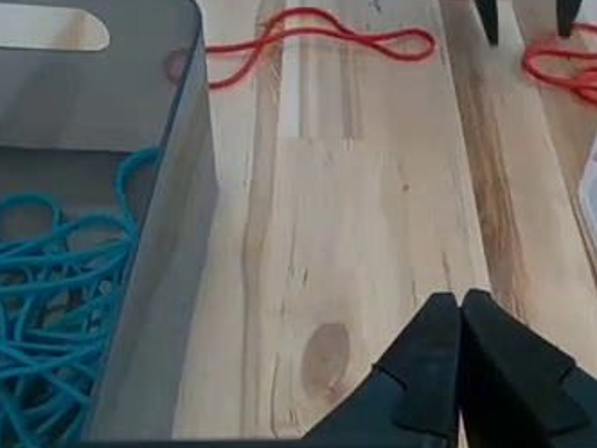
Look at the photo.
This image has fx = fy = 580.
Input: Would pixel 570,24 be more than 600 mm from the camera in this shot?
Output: nope
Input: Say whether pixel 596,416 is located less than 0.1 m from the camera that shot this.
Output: yep
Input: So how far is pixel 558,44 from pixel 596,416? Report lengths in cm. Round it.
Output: 30 cm
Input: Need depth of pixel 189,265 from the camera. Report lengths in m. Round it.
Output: 0.21 m
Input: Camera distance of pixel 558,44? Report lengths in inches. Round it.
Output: 12 in
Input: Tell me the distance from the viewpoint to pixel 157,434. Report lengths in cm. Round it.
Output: 18 cm
